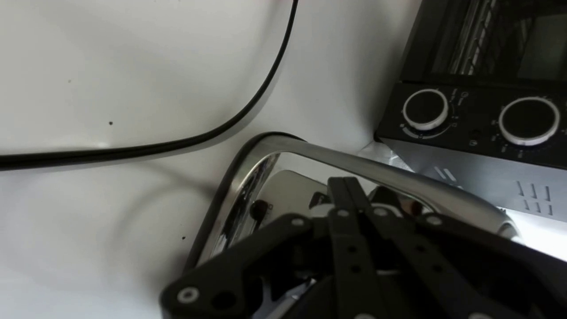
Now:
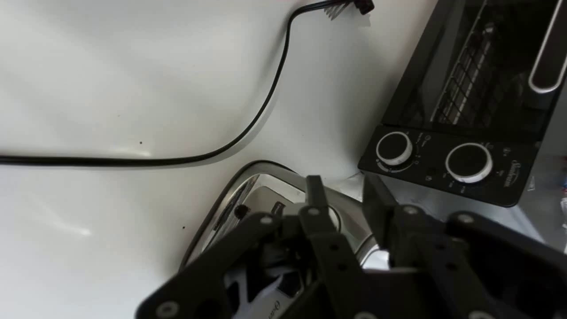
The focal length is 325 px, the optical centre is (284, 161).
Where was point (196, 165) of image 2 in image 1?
[186, 148]
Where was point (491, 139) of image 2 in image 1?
[552, 91]
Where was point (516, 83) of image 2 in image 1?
[521, 32]
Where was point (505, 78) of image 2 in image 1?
[509, 26]
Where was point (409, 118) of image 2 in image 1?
[436, 73]
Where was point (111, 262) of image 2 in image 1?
[74, 302]
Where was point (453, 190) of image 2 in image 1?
[508, 155]
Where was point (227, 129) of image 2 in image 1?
[224, 93]
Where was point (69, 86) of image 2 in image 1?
out of view
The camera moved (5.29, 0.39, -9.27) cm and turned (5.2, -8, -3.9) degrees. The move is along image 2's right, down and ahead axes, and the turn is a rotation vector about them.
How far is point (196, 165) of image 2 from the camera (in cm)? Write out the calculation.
In image 1: (186, 148)
Lens distortion: small
Without the rotation = (186, 148) rotated by (-5.2, 8, 3.9) degrees = (234, 173)
Disparity in x = 234 - 196 = 38 px
Pixels from centre = 234 - 284 = -50 px
Depth = (focal length · move right - pixels from centre · move ahead) / disparity = (325 · 5.29 - (-50) · (-9.27)) / 38 = (1719.25 - 463.5) / 38 = 1255.75 / 38 = 33.0 cm
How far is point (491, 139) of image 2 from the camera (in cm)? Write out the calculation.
In image 1: (552, 91)
Lens distortion: small
Without the rotation = (552, 91) rotated by (-5.2, 8, 3.9) degrees = (638, 136)
Disparity in x = 638 - 491 = 147 px
Pixels from centre = 638 - 284 = 354 px
Depth = (focal length · move right - pixels from centre · move ahead) / disparity = (325 · 5.29 - 354 · (-9.27)) / 147 = (1719.25 - (-3281.58)) / 147 = 5000.83 / 147 = 34.0 cm
